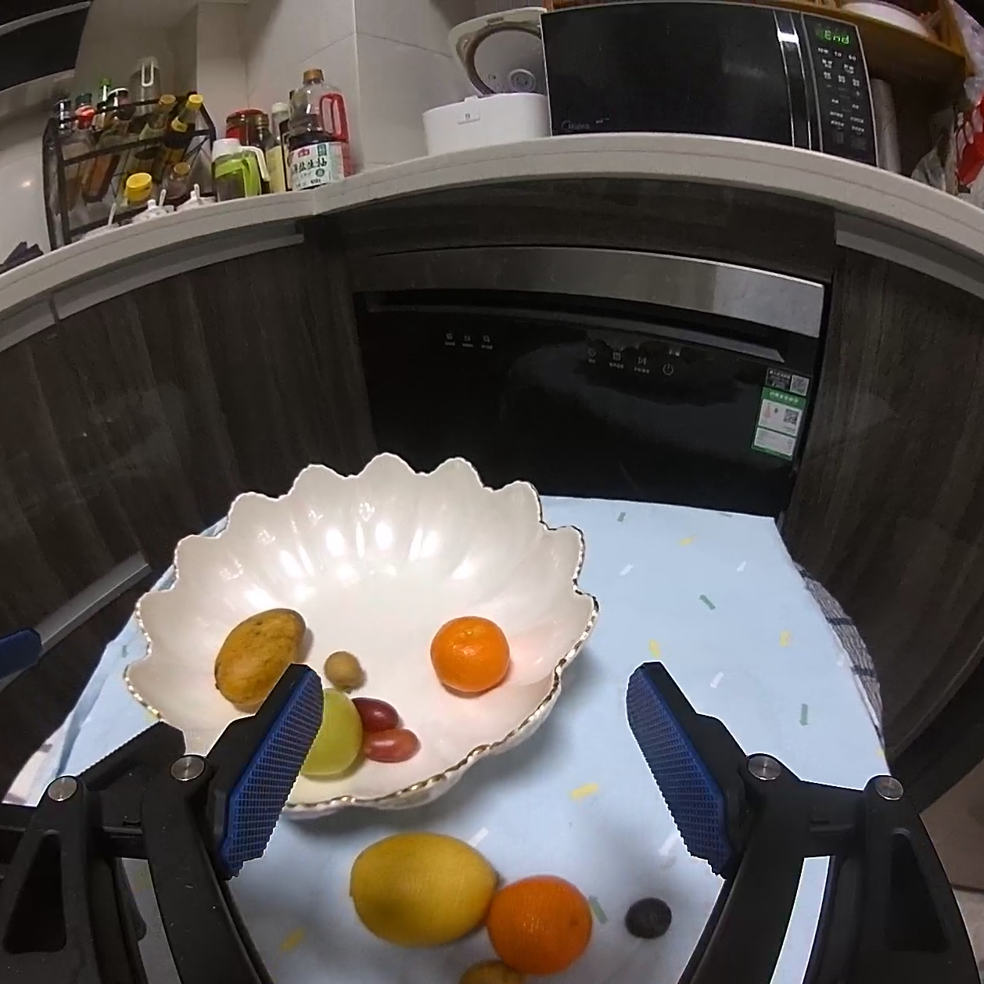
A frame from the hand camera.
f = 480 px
**Question:** Farther one, the tangerine or the lemon?
**Answer:** the tangerine

**Question:** Please tell me whether the small brown longan or the white scalloped bowl is farther from the camera.
**Answer:** the white scalloped bowl

**Question:** Is the tangerine's width bigger than 0.7 in?
**Answer:** yes

